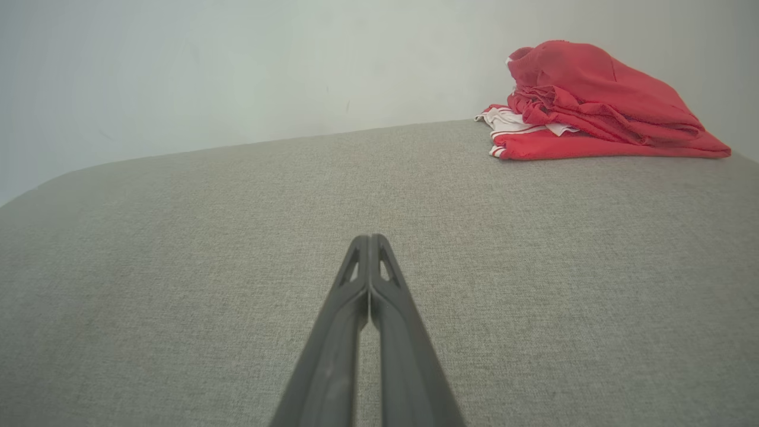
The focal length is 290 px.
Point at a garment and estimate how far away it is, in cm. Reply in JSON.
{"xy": [599, 107], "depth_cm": 28.2}
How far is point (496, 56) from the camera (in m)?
0.53
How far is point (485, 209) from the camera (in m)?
0.24
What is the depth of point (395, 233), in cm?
22.5
